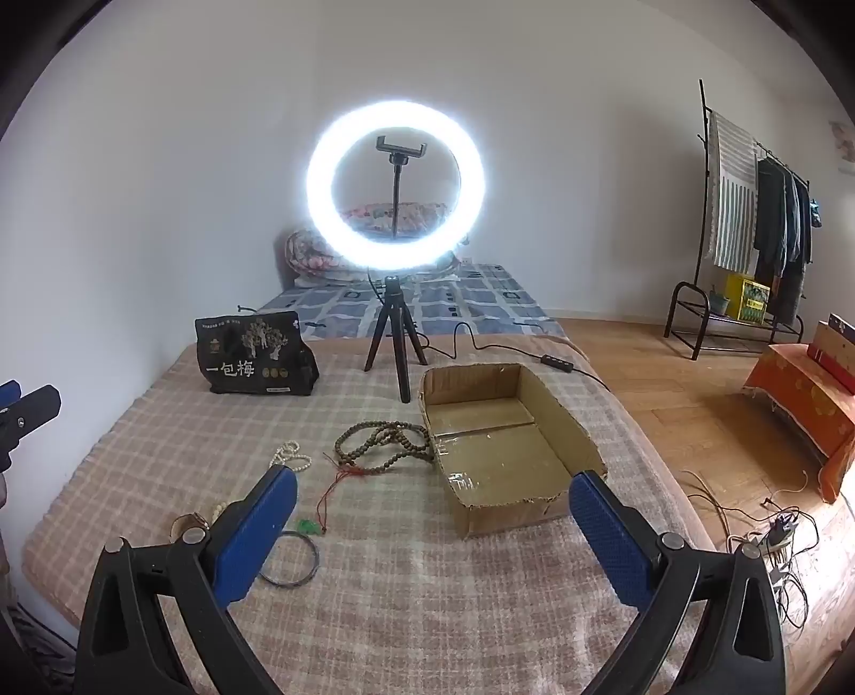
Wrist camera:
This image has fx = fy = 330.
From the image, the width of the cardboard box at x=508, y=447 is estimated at 18 cm.
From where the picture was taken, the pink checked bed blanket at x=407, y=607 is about 24 cm away.
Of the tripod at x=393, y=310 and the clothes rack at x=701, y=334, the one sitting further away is the clothes rack.
